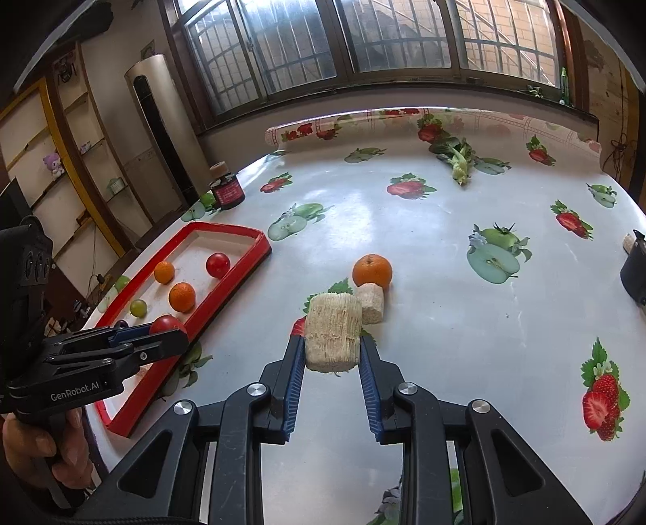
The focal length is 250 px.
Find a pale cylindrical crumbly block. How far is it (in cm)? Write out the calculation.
Position in the image: (333, 321)
Endpoints: (304, 332), (359, 333)
Span in the image = √((359 − 304)² + (333 − 332)²) = 55 px
Physical span ≈ 2.7 cm
Distance = focal length × physical span / span in the image = 250 × 2.7 / 55 = 12.3 cm
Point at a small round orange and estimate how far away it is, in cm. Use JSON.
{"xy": [182, 294], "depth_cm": 25.2}
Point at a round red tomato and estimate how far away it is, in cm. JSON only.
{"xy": [218, 263], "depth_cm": 28.0}
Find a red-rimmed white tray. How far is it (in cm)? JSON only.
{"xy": [196, 241], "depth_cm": 38.9}
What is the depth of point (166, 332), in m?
0.145
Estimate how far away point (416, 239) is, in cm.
26.4
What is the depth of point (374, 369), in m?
0.092
